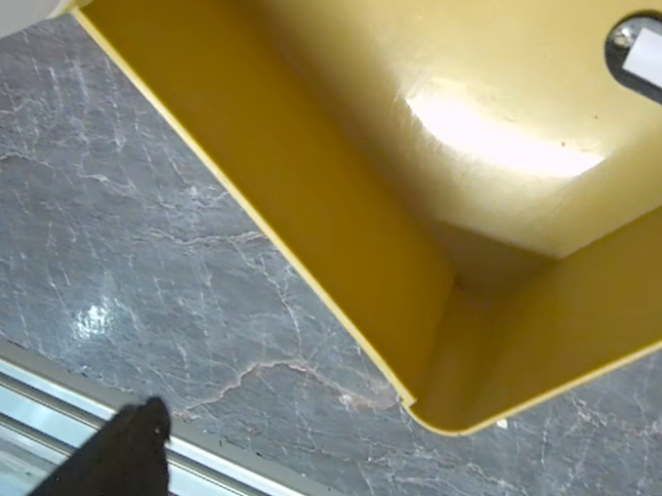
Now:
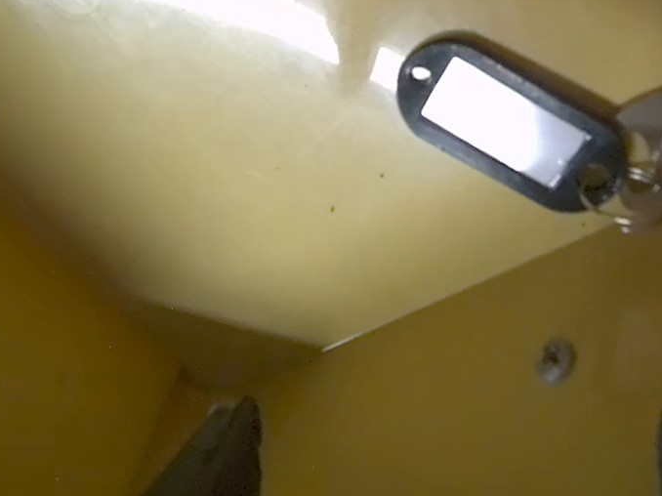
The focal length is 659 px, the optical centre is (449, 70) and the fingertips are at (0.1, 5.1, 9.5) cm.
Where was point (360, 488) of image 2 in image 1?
[596, 319]
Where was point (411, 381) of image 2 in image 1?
[625, 261]
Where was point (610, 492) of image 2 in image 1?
out of view
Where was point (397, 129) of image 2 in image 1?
[606, 80]
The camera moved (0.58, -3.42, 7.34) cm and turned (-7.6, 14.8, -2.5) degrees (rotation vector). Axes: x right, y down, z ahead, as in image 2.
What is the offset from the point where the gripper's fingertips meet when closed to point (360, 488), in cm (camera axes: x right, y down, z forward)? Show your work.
Match in image 1: (596, 319)
Lens distortion: small
With the camera's turn undone = (596, 319) rotated by (7.6, -14.8, 2.5) degrees = (412, 221)
Parallax in y = 221 - 488 = -267 px
Pixels from centre = 221 - 70 = 151 px
Depth = (focal length · move down - pixels from centre · move ahead) / parallax = (659 · (-3.42) - 151 · 7.34) / (-267) = (-2253.78 - 1108.34) / (-267) = -3362.12 / (-267) = 12.6 cm
Right of the camera ≈ -1.7 cm
Down from the camera ≈ 7.5 cm
From the fingertips = (right, down, depth) - fingertips = (-1.7, 7.5, 12.6) - (0.1, 5.1, 9.5) = (-1.8, 2.4, 3.1) cm
Between the fingers? no
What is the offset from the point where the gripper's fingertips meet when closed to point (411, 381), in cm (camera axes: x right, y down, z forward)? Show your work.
Match in image 1: (625, 261)
Lens distortion: small
With the camera's turn undone = (625, 261) rotated by (7.6, -14.8, 2.5) degrees = (442, 168)
Parallax in y = 168 - 381 = -213 px
Pixels from centre = 168 - 70 = 98 px
Depth = (focal length · move down - pixels from centre · move ahead) / parallax = (659 · (-3.42) - 98 · 7.34) / (-213) = (-2253.78 - 719.32) / (-213) = -2973.1 / (-213) = 14.0 cm
Right of the camera ≈ -0.8 cm
Down from the camera ≈ 6.1 cm
From the fingertips = (right, down, depth) - fingertips = (-0.8, 6.1, 14.0) - (0.1, 5.1, 9.5) = (-0.9, 1.0, 4.5) cm
Between the fingers? no
